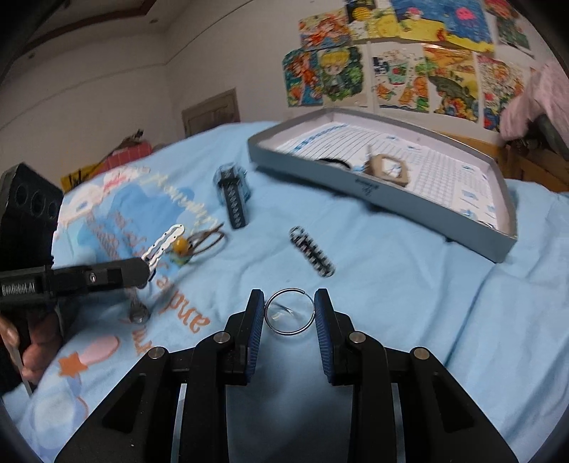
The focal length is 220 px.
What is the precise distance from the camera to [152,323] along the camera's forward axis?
0.133 metres

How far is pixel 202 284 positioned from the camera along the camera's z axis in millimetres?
163

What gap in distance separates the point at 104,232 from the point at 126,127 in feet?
7.372

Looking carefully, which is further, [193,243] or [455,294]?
[193,243]

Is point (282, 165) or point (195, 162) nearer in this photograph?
point (282, 165)

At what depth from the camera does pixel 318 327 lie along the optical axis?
102 millimetres

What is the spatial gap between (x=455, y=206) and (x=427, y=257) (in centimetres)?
10.4

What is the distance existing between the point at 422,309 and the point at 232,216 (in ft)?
0.633

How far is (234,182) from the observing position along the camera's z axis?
21.3cm

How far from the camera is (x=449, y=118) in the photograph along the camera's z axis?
670 mm

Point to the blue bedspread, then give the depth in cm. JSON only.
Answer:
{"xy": [409, 278], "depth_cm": 14.1}

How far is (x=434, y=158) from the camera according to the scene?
11.10 inches

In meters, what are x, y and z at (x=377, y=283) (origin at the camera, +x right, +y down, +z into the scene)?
(0.064, 0.030, 0.143)

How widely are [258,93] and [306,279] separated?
1.499 m

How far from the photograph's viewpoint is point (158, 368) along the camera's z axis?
0.182 ft

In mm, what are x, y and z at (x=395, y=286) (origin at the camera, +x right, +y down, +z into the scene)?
(76, 31, 137)

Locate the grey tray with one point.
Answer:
(498, 245)

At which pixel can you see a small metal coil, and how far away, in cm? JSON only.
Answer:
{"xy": [138, 311], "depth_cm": 14.0}

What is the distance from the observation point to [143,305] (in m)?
0.148

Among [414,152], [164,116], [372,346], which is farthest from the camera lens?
[164,116]

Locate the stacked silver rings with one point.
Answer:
[290, 311]
